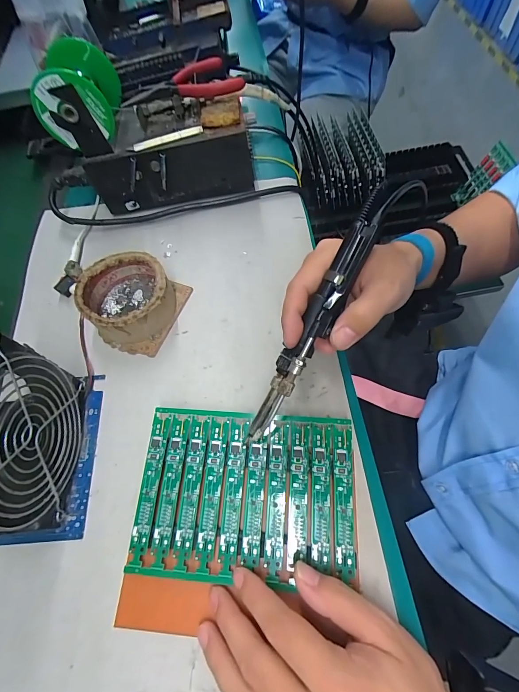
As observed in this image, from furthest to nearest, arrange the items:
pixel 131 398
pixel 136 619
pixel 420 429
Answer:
1. pixel 420 429
2. pixel 131 398
3. pixel 136 619

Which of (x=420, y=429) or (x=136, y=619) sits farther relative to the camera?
(x=420, y=429)

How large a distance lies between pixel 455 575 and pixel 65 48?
27.78 inches

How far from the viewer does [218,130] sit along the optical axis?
336mm

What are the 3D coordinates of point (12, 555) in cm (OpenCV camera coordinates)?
(-19.2, 16.3, 25.2)

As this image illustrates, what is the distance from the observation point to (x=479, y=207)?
339 mm

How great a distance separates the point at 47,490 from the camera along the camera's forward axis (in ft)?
0.792

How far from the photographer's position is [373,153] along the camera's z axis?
650 mm

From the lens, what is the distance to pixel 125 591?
242mm

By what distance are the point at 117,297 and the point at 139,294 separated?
0.024 m

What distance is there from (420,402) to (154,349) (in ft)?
1.195

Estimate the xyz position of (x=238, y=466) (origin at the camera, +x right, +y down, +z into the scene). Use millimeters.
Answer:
(-17, 96, 260)

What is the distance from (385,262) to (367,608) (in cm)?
23.2

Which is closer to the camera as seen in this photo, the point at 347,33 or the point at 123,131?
the point at 123,131

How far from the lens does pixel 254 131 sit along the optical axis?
0.434m

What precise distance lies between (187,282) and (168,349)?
0.081m

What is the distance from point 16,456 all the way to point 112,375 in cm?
11.0

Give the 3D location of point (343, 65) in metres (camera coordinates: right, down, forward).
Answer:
(0.201, -0.669, 0.773)

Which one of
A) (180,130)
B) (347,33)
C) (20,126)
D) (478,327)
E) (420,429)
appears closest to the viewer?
(180,130)

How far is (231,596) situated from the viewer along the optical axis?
8.83 inches

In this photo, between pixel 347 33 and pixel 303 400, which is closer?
pixel 303 400

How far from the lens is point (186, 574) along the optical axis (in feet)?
0.769

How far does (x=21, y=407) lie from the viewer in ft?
0.732
